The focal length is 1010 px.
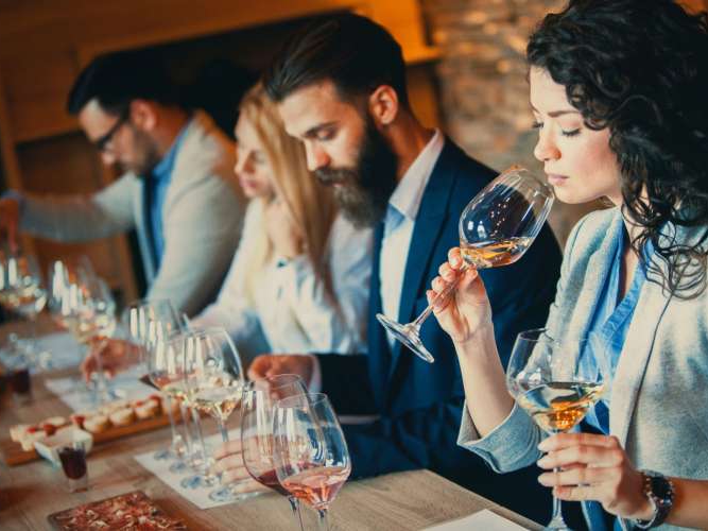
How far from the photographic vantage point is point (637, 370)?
1.47m

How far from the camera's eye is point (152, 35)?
5.02m

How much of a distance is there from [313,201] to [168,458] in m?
1.07

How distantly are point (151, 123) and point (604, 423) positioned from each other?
252 centimetres

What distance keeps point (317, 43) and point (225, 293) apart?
43.3 inches

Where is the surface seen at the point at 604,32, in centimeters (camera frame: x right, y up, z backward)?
(37, 34, -148)

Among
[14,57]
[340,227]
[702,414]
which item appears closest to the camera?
[702,414]

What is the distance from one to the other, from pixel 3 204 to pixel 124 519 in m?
2.28

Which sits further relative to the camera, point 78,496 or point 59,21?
point 59,21

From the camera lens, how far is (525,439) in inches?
64.5

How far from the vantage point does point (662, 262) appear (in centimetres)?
150

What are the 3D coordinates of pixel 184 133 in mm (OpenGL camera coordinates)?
(-626, 488, -3730)

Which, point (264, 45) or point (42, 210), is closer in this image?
point (42, 210)

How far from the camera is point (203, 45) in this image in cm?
533

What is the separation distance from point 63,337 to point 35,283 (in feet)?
1.16

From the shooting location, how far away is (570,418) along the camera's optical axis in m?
1.29

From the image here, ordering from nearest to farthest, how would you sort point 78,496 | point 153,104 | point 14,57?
point 78,496 → point 153,104 → point 14,57

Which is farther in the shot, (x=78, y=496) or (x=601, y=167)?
(x=78, y=496)

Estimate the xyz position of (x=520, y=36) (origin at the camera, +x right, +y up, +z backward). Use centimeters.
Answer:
(81, 112, -491)

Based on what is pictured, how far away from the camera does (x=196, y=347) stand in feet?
5.56

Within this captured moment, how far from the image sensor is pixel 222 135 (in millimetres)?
3787

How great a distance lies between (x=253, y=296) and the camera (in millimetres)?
3052

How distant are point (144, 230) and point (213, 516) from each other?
8.25ft
